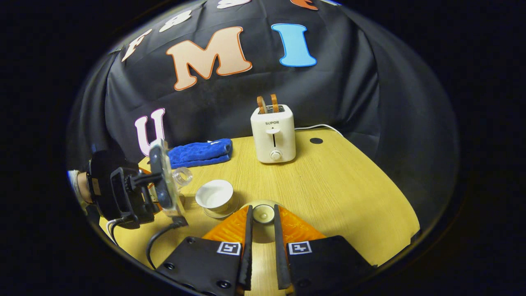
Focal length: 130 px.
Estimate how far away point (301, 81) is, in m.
0.481
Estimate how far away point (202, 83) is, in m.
0.488
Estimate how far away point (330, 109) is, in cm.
52.3
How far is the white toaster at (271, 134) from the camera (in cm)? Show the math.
Real span ≈ 11.7 cm
Opposite edges: (253, 136), (294, 132)
Span in the image = √((294 − 253)² + (136 − 132)²) = 41 px
Depth = focal length × real span / span in the image = 130 × 11.7 / 41 = 37.1 cm
